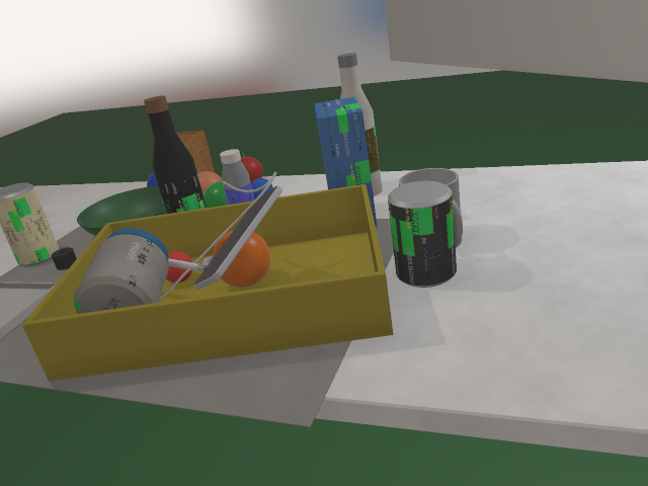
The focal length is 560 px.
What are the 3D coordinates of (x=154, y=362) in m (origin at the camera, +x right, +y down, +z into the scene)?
(-0.183, 0.130, 0.603)

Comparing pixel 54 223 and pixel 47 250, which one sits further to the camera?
pixel 54 223

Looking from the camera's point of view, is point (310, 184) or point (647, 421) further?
point (310, 184)

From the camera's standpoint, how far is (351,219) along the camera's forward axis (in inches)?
31.79

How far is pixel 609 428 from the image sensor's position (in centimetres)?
44.1

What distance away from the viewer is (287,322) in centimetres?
58.2

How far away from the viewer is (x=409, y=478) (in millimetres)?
1198

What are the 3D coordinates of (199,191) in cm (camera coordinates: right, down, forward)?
(-18.4, -7.6, 83.1)

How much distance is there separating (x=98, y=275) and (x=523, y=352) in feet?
1.43

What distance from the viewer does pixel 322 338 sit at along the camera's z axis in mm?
591

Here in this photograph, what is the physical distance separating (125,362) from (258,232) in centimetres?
28.3

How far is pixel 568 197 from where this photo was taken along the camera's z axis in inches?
32.45

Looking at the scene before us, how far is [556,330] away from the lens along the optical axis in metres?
0.56

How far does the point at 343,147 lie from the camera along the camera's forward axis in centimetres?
77.6

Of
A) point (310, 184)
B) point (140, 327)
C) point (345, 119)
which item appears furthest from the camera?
point (310, 184)

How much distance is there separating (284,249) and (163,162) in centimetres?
21.0

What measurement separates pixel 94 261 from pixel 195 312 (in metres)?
0.14
